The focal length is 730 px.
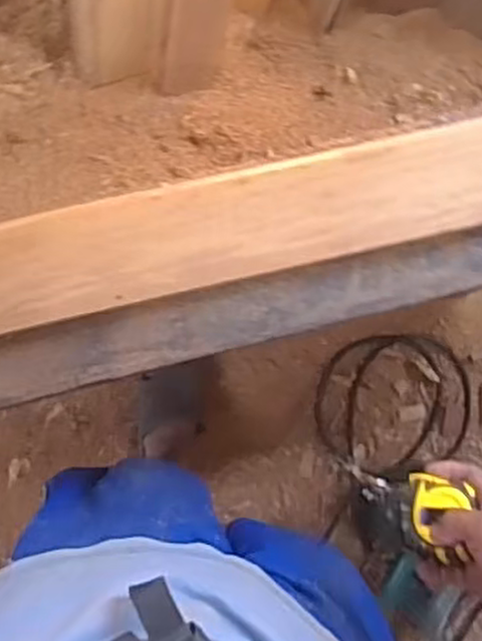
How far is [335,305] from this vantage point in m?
0.740

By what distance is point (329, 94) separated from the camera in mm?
1191

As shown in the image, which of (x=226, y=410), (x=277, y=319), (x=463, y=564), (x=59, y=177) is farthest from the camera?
(x=226, y=410)

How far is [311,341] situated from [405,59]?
0.523 metres

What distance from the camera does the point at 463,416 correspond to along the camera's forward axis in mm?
1347

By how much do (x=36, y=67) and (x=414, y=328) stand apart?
0.776 m

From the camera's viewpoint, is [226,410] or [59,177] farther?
[226,410]

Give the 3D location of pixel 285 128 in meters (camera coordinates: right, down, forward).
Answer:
(0.071, -0.303, 1.125)

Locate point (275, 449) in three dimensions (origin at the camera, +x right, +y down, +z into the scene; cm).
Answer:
(6.4, 22.6, 135.1)

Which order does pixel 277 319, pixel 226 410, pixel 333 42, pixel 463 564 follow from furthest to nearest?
pixel 226 410 > pixel 333 42 > pixel 277 319 > pixel 463 564

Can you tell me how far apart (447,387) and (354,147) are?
0.741 meters

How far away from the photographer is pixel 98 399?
1.319 m

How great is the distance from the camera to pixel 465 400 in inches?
52.79

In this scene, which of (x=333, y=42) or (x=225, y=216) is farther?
(x=333, y=42)

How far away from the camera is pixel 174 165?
1.123 meters

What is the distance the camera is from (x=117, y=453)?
1.314 metres

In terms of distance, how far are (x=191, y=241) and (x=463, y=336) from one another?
788mm

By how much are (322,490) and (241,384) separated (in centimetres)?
23.6

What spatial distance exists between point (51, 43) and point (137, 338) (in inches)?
21.93

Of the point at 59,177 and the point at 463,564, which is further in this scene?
the point at 59,177

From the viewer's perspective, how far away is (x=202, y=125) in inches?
43.67

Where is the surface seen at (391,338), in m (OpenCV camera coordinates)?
(0.272, 0.029, 1.332)

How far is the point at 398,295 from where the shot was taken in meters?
0.742
